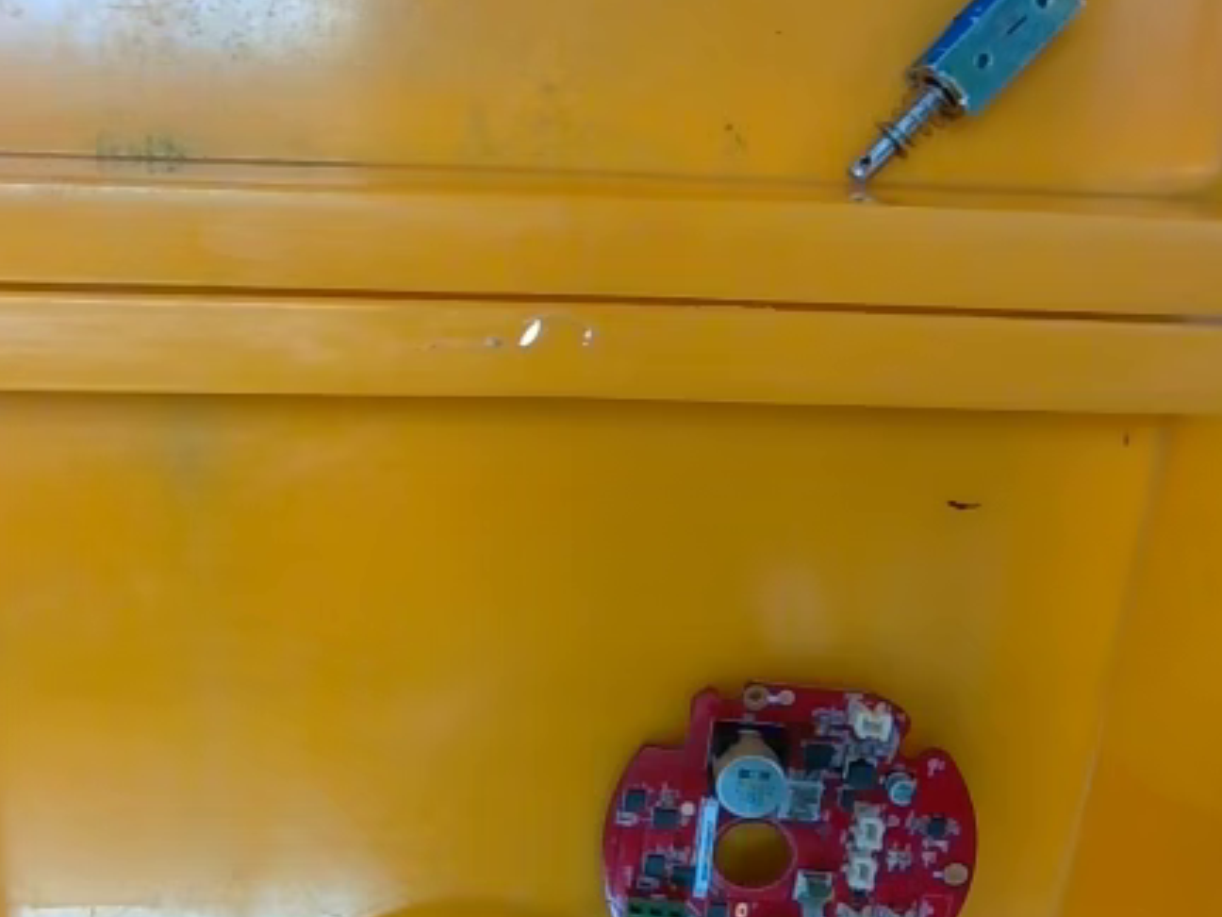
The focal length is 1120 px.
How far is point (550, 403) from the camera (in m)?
0.24
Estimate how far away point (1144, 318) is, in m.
0.18
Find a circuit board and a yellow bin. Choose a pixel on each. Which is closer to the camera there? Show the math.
Circuit board: at (858, 850), depth ≈ 27.2 cm
Yellow bin: at (329, 309), depth ≈ 17.1 cm
Comparison: 17.1 < 27.2
Answer: yellow bin
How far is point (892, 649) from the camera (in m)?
0.27
